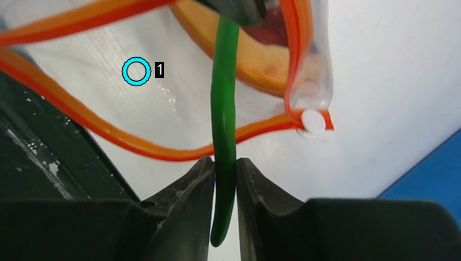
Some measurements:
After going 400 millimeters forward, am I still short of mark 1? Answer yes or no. No.
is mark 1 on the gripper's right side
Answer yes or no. No.
